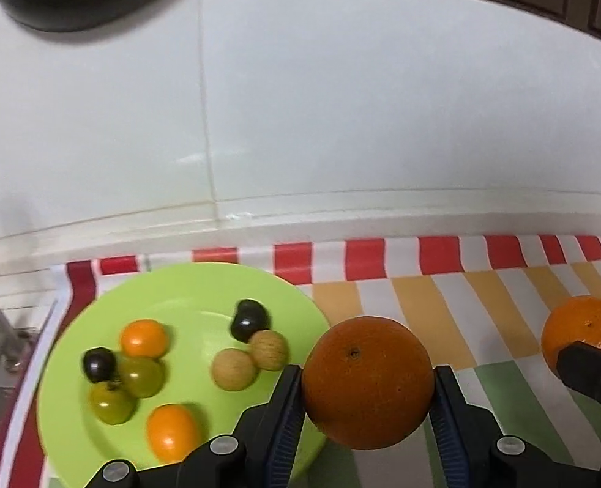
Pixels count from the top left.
What's the additional depth of the white tiled wall at (371,108) compared with the green plate at (64,414) (cm)? No need to be exact.
9 cm
How far back from the lens is the point at (92,256) (cm)? No need to be exact.
32 cm
Report the depth value at the point at (450,314). I need it in cm. No need to be exact.
28 cm
i need the depth for the striped cloth at (493,305)
I need it in cm. No need to be exact.
29 cm
Let me know the depth of the point at (380,41). I need it in cm. No need to be exact.
26 cm
the point at (174,174) vs the point at (183,23), which is further away
the point at (174,174)
